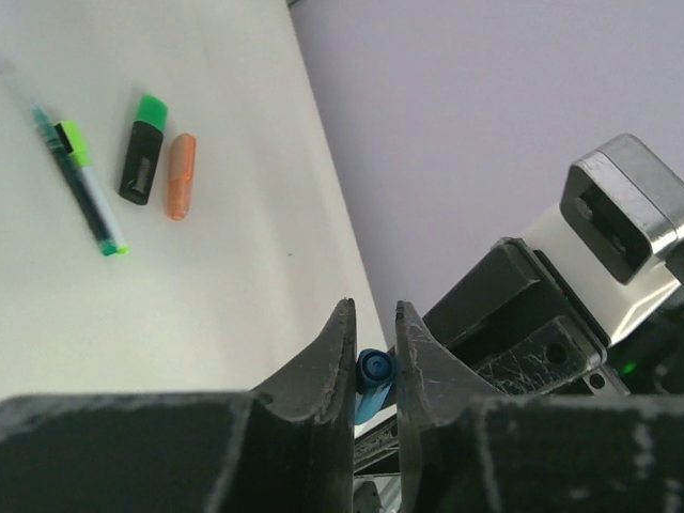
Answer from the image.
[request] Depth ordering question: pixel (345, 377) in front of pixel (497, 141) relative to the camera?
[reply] Yes.
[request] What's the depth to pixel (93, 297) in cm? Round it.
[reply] 35
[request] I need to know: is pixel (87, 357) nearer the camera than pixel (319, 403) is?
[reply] No.
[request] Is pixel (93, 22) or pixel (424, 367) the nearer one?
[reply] pixel (424, 367)
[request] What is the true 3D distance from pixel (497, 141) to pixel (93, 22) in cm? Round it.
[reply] 50
